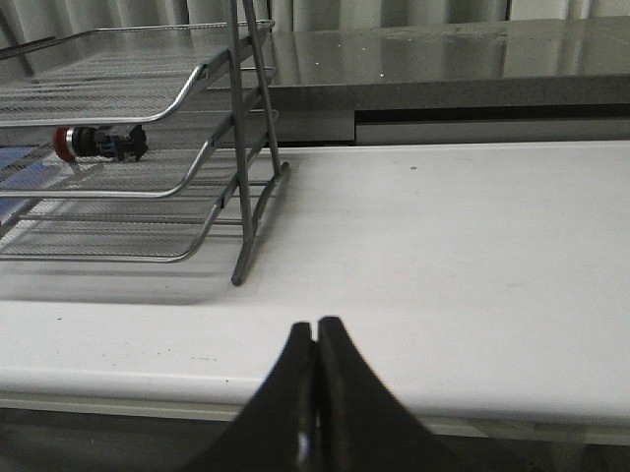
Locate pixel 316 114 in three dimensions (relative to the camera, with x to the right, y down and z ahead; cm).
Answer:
(-0.3, -15.9, 68.9)

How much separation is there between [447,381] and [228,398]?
0.15 metres

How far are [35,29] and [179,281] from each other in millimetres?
1133

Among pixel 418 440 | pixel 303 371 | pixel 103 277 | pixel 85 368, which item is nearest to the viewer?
pixel 418 440

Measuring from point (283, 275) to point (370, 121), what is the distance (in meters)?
0.32

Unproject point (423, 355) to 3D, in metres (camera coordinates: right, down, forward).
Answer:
(0.076, 0.095, 0.352)

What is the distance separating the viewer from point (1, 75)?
0.50m

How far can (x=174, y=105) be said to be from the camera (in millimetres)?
360

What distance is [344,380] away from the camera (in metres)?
0.08

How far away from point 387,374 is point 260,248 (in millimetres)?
209

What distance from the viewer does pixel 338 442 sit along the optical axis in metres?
0.07

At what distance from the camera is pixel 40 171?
0.51 metres

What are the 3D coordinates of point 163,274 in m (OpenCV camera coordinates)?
(-0.149, 0.047, 0.464)

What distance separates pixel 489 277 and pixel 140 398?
0.30 m

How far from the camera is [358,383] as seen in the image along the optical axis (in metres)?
0.08

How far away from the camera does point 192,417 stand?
13.75 inches

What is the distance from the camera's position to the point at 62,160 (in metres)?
0.50

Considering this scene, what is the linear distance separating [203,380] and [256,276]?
12.7cm

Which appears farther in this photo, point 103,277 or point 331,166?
point 331,166

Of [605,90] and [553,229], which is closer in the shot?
[553,229]

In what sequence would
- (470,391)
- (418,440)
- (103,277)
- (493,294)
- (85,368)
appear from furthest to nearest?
(103,277) > (493,294) > (85,368) > (470,391) > (418,440)

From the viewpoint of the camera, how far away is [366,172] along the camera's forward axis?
2.147 ft
